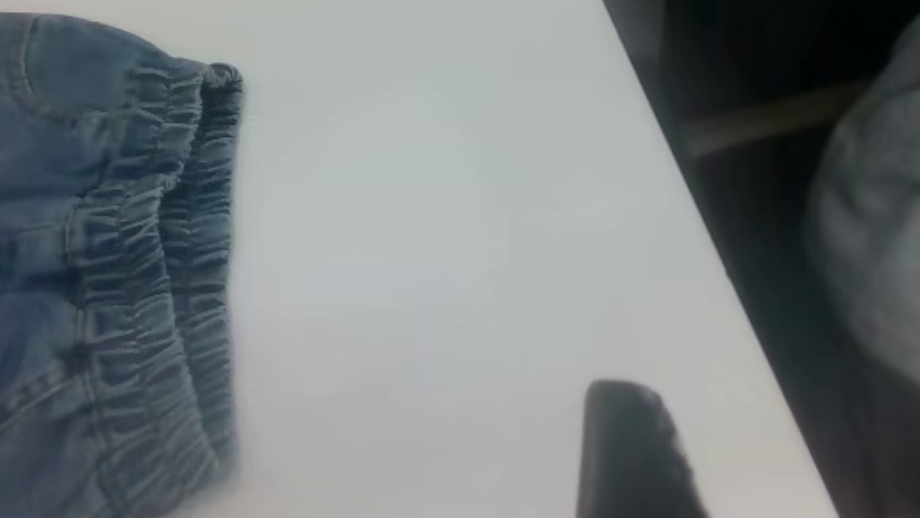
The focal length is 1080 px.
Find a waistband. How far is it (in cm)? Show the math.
Position in the image: (149, 234)
Endpoints: (81, 286), (224, 290)
Span in pixels = √((224 - 81)² + (290 - 286)²) = 143 px
Physical span ≈ 6.2 cm
Distance from the camera = focal length · physical span / span in pixels = 1080 · 6.2 / 143 = 46.8 cm
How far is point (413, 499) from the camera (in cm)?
40.8
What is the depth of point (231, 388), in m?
0.441
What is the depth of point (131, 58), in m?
0.545
